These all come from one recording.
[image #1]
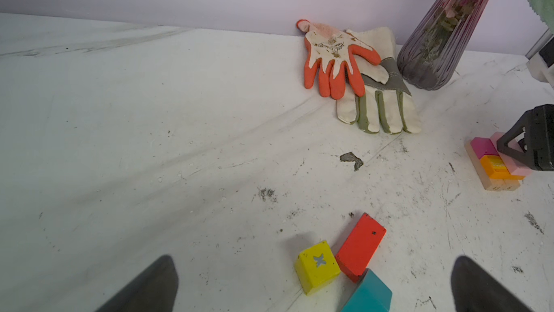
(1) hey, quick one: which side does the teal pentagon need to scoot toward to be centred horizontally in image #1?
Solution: Left.
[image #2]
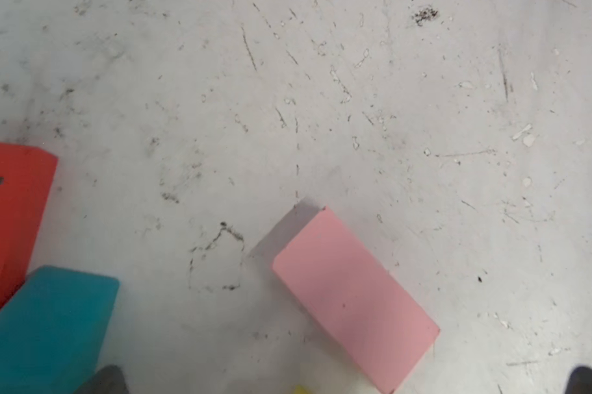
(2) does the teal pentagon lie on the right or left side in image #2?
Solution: Left.
